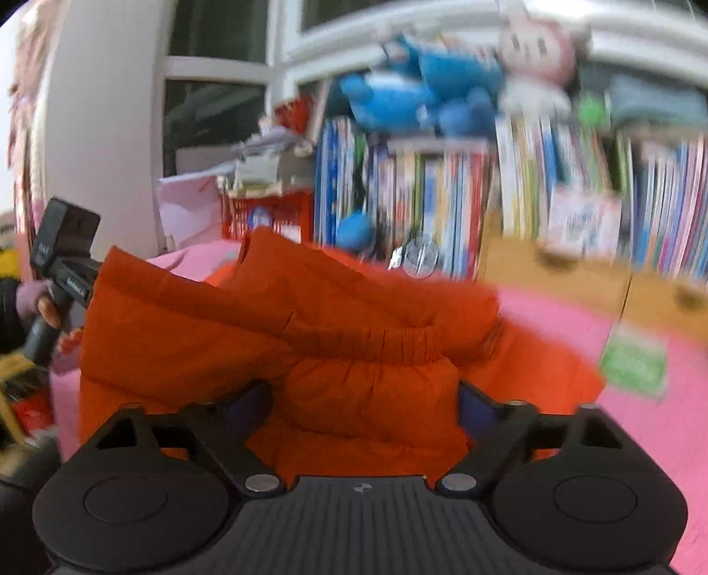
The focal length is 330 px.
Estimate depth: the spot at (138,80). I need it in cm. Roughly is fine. 60 centimetres
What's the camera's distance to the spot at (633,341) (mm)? 323 millimetres
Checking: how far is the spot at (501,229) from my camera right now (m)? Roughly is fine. 0.56 metres
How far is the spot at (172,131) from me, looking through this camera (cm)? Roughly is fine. 74 centimetres
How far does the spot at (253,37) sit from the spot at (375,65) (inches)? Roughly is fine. 22 inches
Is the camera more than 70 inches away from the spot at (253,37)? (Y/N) N
